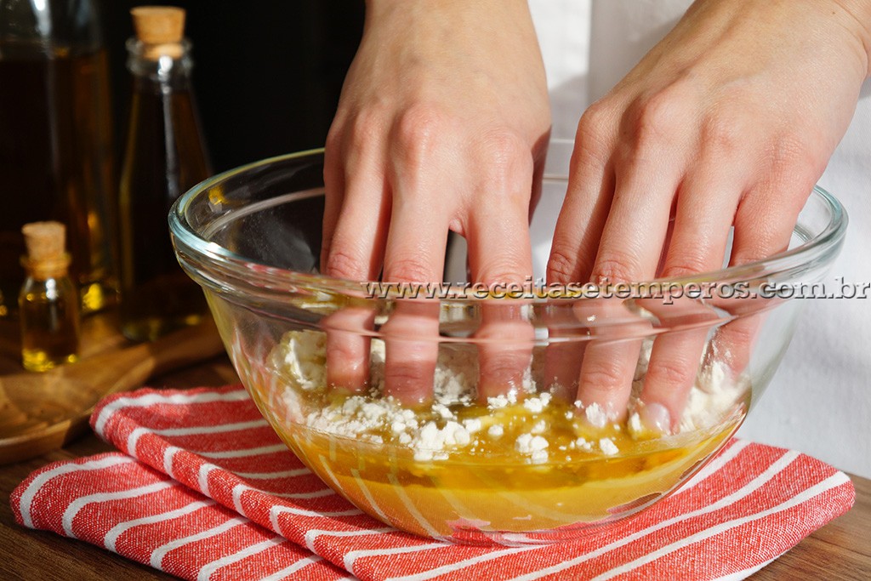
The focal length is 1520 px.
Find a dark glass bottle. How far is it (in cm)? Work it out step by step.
Location: (157, 183)
Opposite edges: (152, 339), (166, 8)
Size in pixels = √((166 − 152)² + (339 − 8)²) = 331 px
Physical size ≈ 17.6 cm
Depth = focal length × physical size ÷ size in pixels = 1520 × 17.6 ÷ 331 = 80.8 cm
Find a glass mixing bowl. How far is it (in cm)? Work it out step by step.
Location: (488, 365)
Opposite edges: (222, 328), (750, 401)
Size in pixels = √((750 − 222)² + (401 − 328)²) = 533 px
Physical size ≈ 19.1 cm
Depth = focal length × physical size ÷ size in pixels = 1520 × 19.1 ÷ 533 = 54.5 cm
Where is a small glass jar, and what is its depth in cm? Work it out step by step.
Location: (48, 300)
Opposite edges: (44, 222), (49, 368)
Size in pixels = √((49 − 44)² + (368 − 222)²) = 146 px
Physical size ≈ 7.3 cm
Depth = focal length × physical size ÷ size in pixels = 1520 × 7.3 ÷ 146 = 76.0 cm
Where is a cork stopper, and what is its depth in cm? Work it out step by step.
Location: (45, 248)
Opposite edges: (39, 222), (52, 276)
Size in pixels = √((52 − 39)² + (276 − 222)²) = 56 px
Physical size ≈ 2.8 cm
Depth = focal length × physical size ÷ size in pixels = 1520 × 2.8 ÷ 56 = 76.0 cm
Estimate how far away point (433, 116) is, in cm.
58.3
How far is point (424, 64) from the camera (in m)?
0.614
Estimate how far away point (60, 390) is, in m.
0.724
